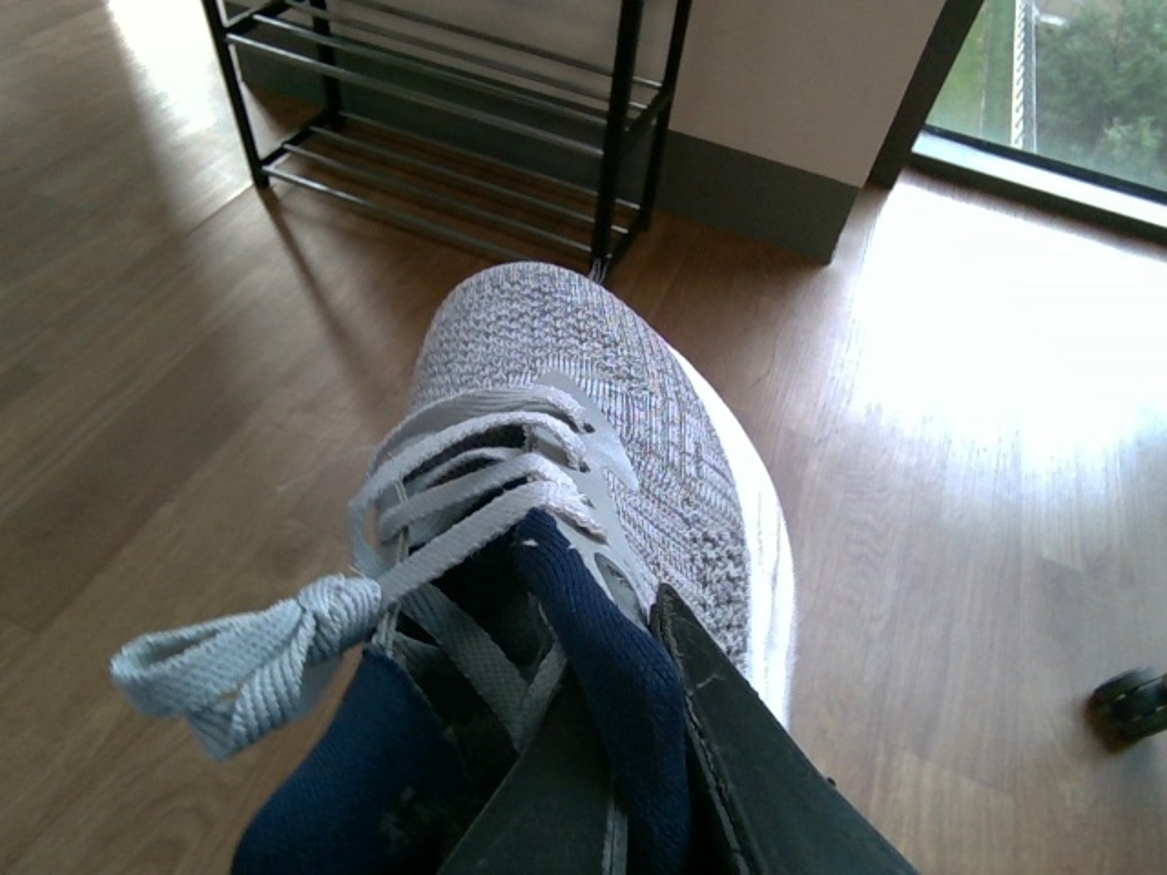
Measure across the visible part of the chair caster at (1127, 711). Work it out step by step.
Physical span ≈ 5.6 cm
Opposite edges: (1127, 671), (1127, 739)
Span in the image = 739 − 671 = 68 px
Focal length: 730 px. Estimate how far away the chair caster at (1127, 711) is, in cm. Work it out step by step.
Distance from the camera = focal length × physical span / span in the image = 730 × 5.6 / 68 = 60.1 cm
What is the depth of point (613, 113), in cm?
68.8
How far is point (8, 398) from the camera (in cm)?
72.6
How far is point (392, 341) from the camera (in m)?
0.824
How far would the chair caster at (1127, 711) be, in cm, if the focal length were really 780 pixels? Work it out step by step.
Distance from the camera = focal length × physical span / span in the image = 780 × 5.6 / 68 = 64.2 cm
